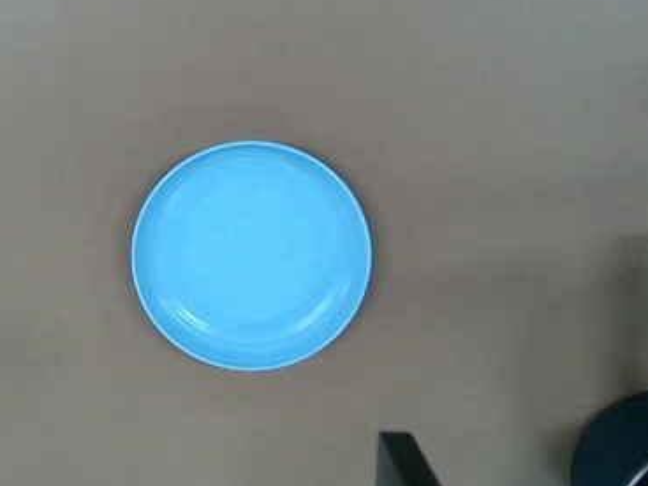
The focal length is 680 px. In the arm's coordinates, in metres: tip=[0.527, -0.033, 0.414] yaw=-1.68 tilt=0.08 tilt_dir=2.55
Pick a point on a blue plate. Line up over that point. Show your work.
Blue plate: pixel (252, 249)
Where the gripper would land: (228, 179)
Error right in the image ~ 0.020 m
Error up in the image ~ -0.060 m
Image right, in the arm's axes = (cos(yaw), sin(yaw)) = (cos(-1.68), sin(-1.68)) = (-0.109, -0.994)
Image up, in the arm's axes = (-sin(yaw), cos(yaw)) = (0.994, -0.109)
Move = error right * image right + error up * image up = 0.020 * (-0.109, -0.994) + (-0.060) * (0.994, -0.109) = (-0.062, -0.013) m
Target = tip + move = (0.527, -0.033) + (-0.062, -0.013) = (0.465, -0.046) m
Length of the move = sqrt((-0.062)**2 + (-0.013)**2) = 0.063 m
Lined up to begin with (within 0.02 m)? 0.063 >= 0.02, so no
